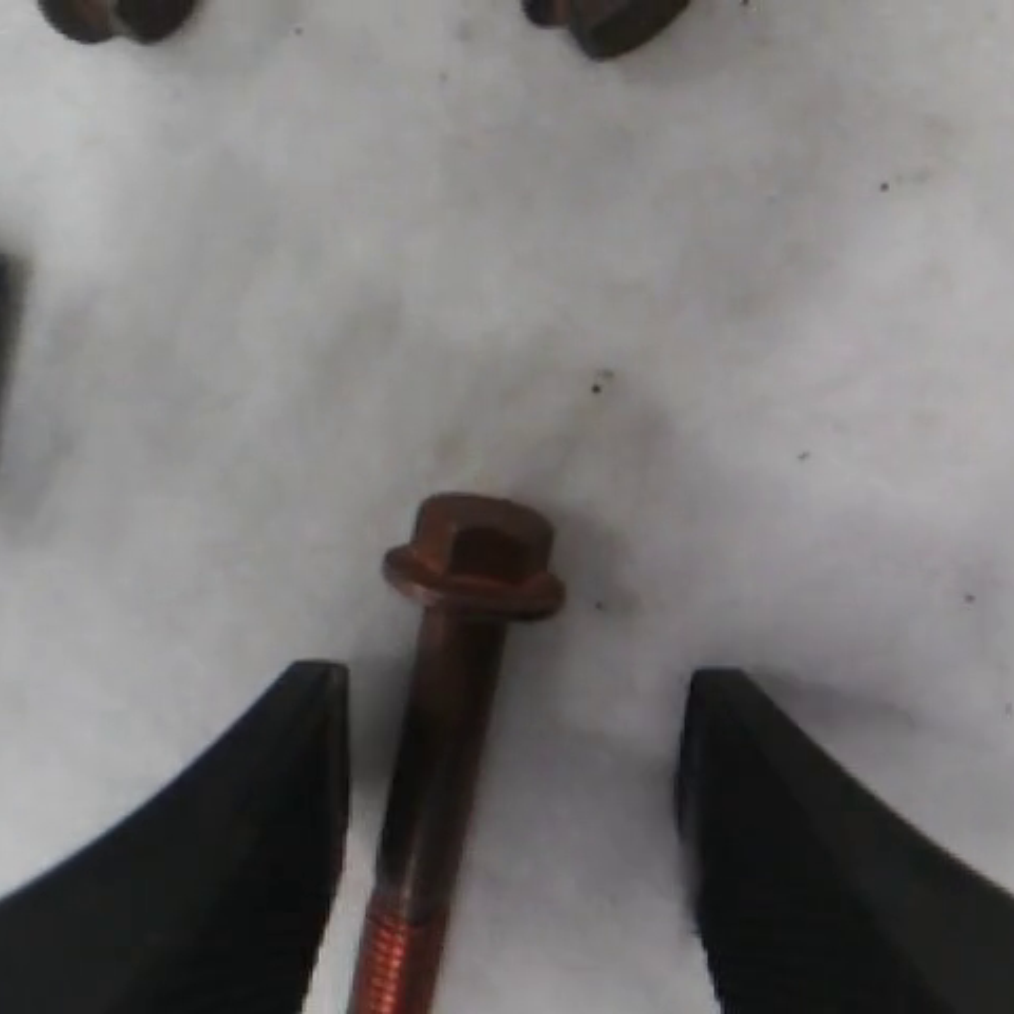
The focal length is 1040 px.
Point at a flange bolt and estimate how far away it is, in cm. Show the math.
Pixel: (463, 700)
Endpoints: (445, 946), (479, 497)
Size in the image = sqrt((479 - 445)**2 + (946 - 497)**2) = 450 px
Physical size ~ 5.5 cm
Distance = focal length * physical size / size in the image = 1040 * 5.5 / 450 = 12.7 cm
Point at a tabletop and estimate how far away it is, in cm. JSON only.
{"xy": [841, 381], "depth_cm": 11.7}
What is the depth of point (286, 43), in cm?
11.9
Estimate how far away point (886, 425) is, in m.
0.117
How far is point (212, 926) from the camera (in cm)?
6.8
